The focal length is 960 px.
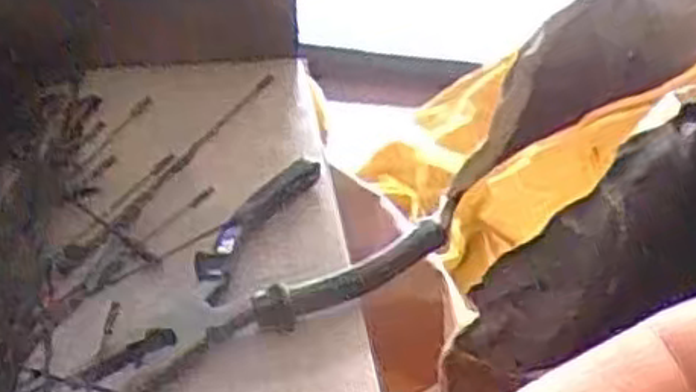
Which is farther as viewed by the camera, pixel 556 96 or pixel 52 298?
pixel 556 96

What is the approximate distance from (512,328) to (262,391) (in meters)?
0.235

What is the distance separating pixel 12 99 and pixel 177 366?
0.649 feet

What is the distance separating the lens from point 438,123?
0.960 m

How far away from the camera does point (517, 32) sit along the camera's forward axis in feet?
7.478

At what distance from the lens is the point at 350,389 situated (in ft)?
1.280

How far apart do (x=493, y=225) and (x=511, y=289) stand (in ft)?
1.019

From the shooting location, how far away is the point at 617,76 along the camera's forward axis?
994 millimetres

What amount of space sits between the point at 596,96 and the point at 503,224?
195mm

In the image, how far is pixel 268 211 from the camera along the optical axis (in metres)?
0.471

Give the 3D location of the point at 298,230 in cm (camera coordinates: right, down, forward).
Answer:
(-2.4, 1.7, 47.1)

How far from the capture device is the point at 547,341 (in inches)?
23.88

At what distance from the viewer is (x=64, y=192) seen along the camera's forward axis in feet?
1.606

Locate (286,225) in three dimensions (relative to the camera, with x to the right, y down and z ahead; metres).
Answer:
(-0.030, 0.014, 0.471)

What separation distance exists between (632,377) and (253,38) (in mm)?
557

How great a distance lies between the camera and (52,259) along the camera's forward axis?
0.438 meters

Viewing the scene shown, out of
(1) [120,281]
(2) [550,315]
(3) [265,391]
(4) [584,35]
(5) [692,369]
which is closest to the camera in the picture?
(5) [692,369]

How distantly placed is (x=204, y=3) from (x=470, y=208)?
30.6 centimetres

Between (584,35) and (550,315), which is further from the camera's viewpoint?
(584,35)

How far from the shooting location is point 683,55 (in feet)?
3.382

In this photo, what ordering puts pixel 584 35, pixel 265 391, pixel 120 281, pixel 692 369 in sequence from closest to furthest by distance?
pixel 692 369 < pixel 265 391 < pixel 120 281 < pixel 584 35

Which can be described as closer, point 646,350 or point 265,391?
point 646,350

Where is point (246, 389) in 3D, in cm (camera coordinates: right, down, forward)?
(-4.1, 7.8, 38.7)
